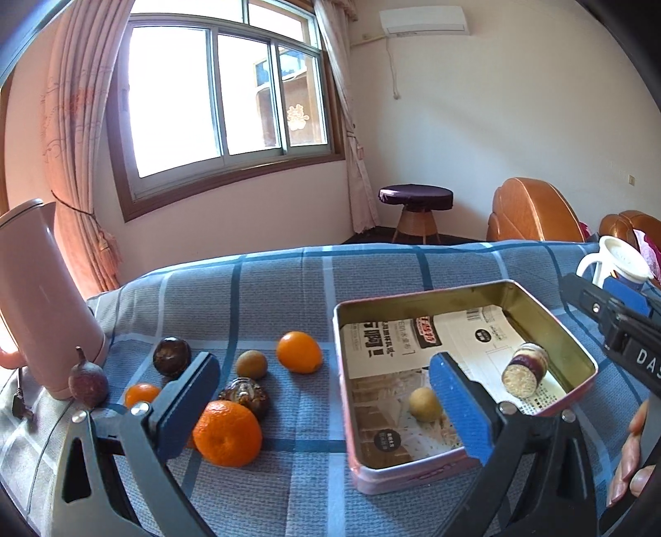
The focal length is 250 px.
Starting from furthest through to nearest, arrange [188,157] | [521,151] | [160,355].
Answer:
[521,151] → [188,157] → [160,355]

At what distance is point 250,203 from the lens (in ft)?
4.38

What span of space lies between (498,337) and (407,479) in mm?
182

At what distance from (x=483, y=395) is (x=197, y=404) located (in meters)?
0.11

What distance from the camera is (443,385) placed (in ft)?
0.30

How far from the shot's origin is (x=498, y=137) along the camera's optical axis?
1.55 m

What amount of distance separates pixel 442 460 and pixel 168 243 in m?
1.18

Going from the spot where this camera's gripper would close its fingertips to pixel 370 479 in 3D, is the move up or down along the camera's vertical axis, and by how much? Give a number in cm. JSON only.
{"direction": "down", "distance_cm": 6.3}

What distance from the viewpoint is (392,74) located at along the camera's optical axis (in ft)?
5.59

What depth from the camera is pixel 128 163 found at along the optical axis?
0.72 m

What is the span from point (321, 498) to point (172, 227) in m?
1.15

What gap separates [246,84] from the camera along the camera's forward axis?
117.1 centimetres

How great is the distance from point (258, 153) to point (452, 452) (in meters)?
1.62

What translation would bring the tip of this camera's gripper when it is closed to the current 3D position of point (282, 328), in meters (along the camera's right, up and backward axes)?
(-0.041, -0.012, -0.122)

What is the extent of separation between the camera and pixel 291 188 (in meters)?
1.60

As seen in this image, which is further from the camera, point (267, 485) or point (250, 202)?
point (250, 202)

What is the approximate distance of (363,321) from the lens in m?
0.24

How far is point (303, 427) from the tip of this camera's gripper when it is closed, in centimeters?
8.1

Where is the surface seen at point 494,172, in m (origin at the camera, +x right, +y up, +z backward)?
(1.544, 0.988, -1.731)

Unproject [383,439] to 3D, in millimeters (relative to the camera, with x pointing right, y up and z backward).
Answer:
(42, -109, -147)

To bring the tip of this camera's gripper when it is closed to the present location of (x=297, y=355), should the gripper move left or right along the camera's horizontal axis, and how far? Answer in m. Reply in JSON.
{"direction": "left", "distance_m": 0.021}

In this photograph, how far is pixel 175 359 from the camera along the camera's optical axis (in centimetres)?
20.7

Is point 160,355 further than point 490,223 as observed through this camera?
No

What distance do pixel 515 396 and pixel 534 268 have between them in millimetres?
184

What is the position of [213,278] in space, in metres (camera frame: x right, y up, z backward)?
(-0.129, 0.005, -0.279)

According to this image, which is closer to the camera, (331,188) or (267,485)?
(267,485)

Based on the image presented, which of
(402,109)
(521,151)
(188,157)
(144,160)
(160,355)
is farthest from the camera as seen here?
(402,109)
